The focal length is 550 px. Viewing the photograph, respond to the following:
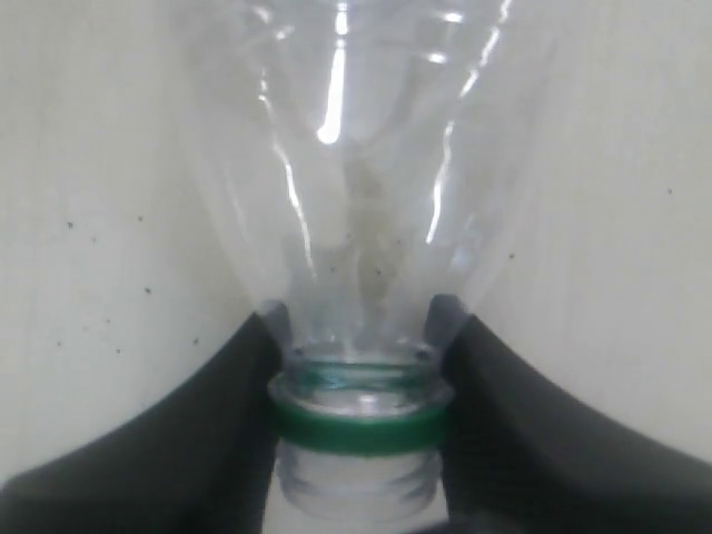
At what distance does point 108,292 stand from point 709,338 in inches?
5.69

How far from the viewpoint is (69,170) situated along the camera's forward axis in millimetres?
138

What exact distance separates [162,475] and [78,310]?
8.9 cm

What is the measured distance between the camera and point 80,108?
0.14m

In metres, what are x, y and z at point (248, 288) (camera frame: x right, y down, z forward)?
(-0.026, 0.011, 0.135)

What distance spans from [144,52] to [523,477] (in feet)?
0.42

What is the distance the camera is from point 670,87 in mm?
130

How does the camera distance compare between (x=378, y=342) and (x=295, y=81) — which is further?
(x=295, y=81)

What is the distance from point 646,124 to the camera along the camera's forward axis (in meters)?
0.13

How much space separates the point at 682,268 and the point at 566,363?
0.04m

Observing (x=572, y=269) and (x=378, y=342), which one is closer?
(x=378, y=342)

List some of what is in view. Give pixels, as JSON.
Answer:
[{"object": "green ring", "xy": [358, 428]}]

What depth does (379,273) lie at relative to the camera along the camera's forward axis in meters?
0.13

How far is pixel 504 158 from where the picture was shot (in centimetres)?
13.1

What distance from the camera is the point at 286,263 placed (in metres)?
0.13

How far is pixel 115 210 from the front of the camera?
0.14m

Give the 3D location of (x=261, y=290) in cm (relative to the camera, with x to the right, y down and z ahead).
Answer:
(-2.3, 1.2, 13.5)
